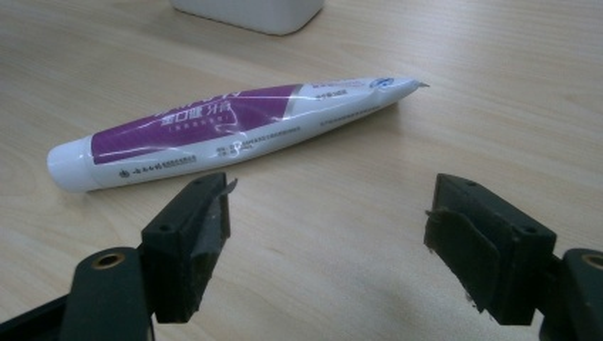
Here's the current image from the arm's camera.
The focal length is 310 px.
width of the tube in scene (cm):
4
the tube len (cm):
19
